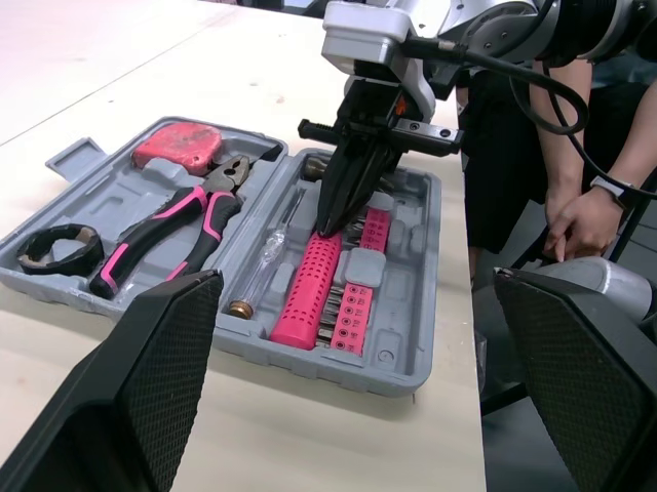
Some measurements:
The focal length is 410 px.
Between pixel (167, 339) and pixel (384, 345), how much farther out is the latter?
About 14.9cm
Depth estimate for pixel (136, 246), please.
About 24.8cm
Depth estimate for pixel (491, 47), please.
About 27.6cm
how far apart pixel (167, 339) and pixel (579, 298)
About 7.5cm
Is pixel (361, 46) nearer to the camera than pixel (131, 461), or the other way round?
Pixel (131, 461)
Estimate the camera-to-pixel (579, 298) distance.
About 7.4cm
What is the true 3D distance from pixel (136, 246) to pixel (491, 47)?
About 27.0cm
